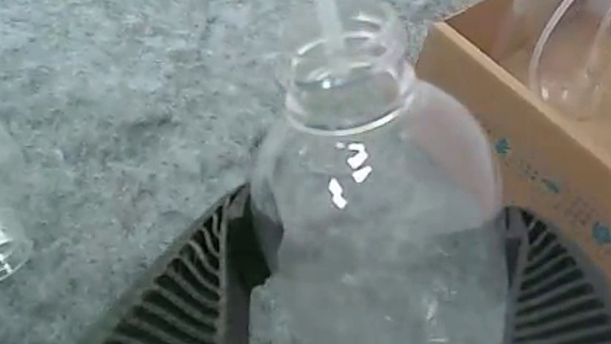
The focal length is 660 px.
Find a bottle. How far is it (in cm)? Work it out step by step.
Position in the image: (376, 190)
Edges: (257, 226), (499, 207)
Apparent size = √((499 − 257)² + (226 − 207)²) = 243 px
Real size ≈ 4.3 cm
Depth = focal length × real size ÷ apparent size = 660 × 4.3 ÷ 243 = 11.7 cm
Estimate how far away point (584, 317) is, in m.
0.091
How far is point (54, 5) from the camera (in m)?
0.269
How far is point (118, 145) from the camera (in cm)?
23.1
